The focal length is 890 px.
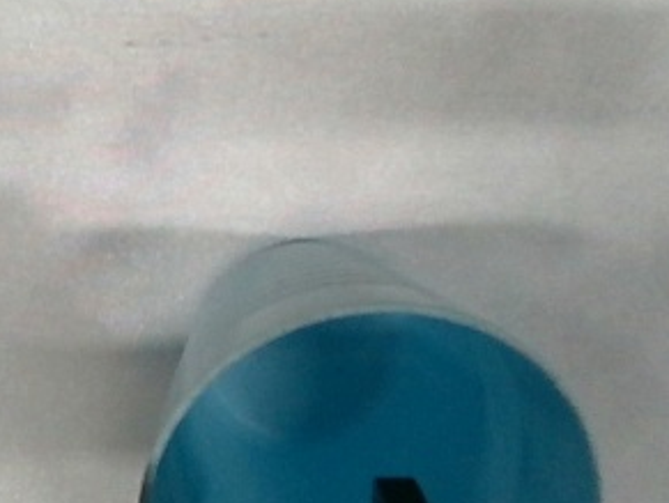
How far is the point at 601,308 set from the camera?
238mm

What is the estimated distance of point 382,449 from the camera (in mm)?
227

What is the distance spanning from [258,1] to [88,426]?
0.371 feet

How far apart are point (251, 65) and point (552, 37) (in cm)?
7.3

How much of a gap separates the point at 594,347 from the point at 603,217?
34mm

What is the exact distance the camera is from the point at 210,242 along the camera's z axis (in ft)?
0.71

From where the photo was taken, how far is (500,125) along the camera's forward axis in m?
0.22

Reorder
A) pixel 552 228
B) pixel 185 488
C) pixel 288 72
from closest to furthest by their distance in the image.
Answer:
pixel 185 488 → pixel 288 72 → pixel 552 228

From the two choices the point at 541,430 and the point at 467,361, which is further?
the point at 467,361

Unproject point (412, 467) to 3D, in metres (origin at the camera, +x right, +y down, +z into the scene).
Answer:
(0.018, 0.051, 0.219)

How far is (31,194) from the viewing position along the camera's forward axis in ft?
0.68

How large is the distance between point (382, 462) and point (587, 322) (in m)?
0.06

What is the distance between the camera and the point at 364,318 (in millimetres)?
226

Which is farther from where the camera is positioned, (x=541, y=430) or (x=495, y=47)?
(x=495, y=47)

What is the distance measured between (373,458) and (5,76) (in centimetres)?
12.8

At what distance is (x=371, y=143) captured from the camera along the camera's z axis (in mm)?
219

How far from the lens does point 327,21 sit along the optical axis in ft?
0.69

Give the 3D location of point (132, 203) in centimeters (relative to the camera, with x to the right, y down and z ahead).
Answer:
(-4.9, -1.2, 21.2)

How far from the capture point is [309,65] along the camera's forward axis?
0.695 feet

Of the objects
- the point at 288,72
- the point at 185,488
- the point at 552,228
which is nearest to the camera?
the point at 185,488

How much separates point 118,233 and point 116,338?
27mm

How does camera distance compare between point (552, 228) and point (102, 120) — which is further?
point (552, 228)

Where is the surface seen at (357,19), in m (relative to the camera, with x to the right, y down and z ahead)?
(0.005, -0.055, 0.211)
